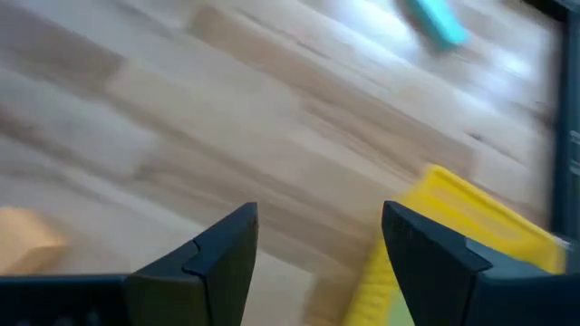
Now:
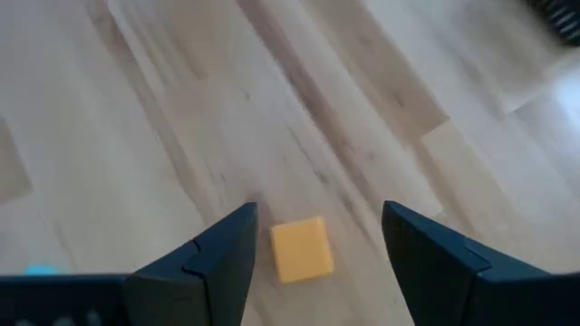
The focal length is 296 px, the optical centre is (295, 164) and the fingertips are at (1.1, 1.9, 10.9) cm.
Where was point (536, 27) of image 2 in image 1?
out of view
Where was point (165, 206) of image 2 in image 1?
out of view
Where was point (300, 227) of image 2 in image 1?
out of view
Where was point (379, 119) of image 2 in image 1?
[52, 86]
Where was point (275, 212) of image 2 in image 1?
out of view
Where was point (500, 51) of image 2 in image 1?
out of view
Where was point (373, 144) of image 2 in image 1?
[57, 114]
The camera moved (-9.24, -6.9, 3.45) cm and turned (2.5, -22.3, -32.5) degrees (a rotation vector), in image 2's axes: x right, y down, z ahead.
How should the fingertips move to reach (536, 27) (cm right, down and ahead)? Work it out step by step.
In image 1: out of view, so can't triangulate
Depth ≈ 23.8 cm
Right of the camera ≈ 19.6 cm
Down from the camera ≈ -11.1 cm
From the fingertips = (right, down, depth) - fingertips = (19.6, -11.1, 23.8) - (1.1, 1.9, 10.9) = (18.5, -13.0, 12.9) cm
Is that point where the fingertips would close? no
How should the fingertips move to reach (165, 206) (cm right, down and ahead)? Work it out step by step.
In image 1: out of view, so can't triangulate
Depth ≈ 18.9 cm
Right of the camera ≈ -8.4 cm
Down from the camera ≈ 2.8 cm
From the fingertips = (right, down, depth) - fingertips = (-8.4, 2.8, 18.9) - (1.1, 1.9, 10.9) = (-9.5, 0.9, 8.0) cm
Is that point where the fingertips would close? no
